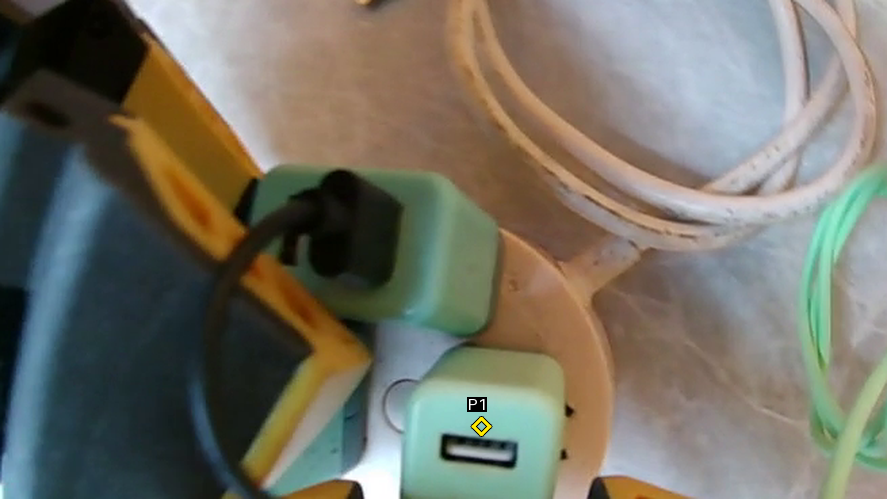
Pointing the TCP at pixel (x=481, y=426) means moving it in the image up.
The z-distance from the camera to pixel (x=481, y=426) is 8.4 centimetres.
